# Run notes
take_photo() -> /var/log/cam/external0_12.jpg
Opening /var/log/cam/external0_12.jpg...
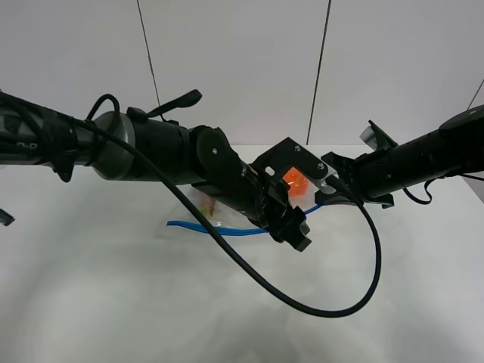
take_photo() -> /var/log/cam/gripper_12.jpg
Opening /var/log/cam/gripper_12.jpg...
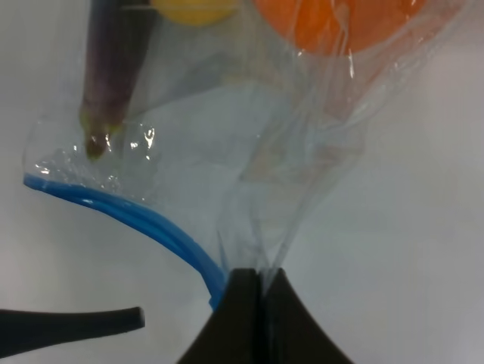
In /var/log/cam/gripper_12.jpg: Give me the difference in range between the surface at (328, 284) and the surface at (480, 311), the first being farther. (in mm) The surface at (328, 284) is farther by 43 mm.
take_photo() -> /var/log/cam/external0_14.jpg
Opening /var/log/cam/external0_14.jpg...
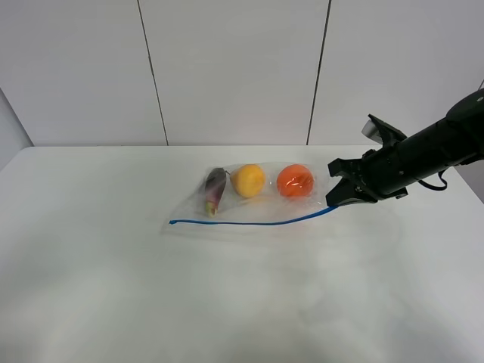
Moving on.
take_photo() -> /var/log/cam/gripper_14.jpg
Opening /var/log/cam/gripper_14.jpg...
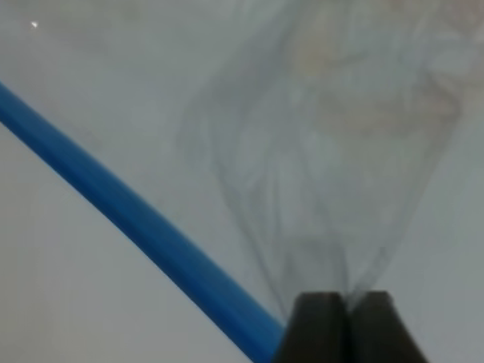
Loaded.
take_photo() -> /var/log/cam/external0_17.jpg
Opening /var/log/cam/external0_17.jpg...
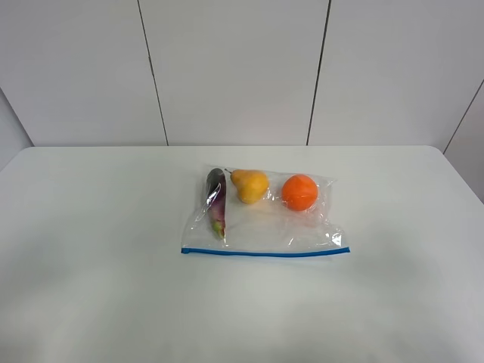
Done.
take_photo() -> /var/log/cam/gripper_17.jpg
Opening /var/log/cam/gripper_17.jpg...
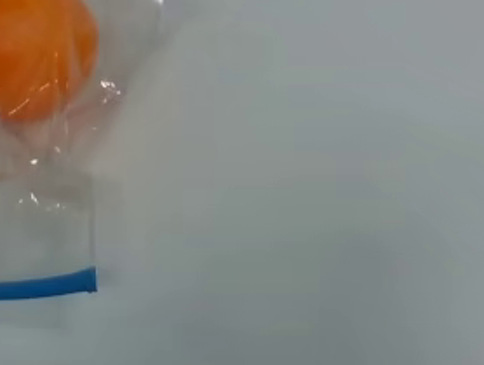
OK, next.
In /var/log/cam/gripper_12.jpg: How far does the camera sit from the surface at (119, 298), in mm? Somewhere near 335 mm.
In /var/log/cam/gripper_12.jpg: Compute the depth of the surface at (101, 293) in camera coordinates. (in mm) It's roughly 349 mm from the lens.
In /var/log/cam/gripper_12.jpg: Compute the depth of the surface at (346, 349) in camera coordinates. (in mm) 223 mm, roughly.
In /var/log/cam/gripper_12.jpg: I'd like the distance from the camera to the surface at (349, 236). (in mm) 223 mm.
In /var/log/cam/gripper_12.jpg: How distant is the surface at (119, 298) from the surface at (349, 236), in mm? Close to 190 mm.
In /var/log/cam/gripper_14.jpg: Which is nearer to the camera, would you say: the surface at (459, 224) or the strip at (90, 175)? The surface at (459, 224), it seems.
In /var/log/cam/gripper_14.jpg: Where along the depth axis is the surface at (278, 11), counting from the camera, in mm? I'd say 266 mm.
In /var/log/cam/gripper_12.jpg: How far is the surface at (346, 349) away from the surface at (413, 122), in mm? That's roughly 112 mm.
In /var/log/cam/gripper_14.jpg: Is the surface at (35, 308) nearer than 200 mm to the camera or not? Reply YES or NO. NO
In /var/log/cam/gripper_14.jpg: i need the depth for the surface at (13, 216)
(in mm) The camera is 339 mm from the surface at (13, 216).
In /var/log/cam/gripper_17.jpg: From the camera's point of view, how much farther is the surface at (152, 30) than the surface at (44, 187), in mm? About 77 mm.
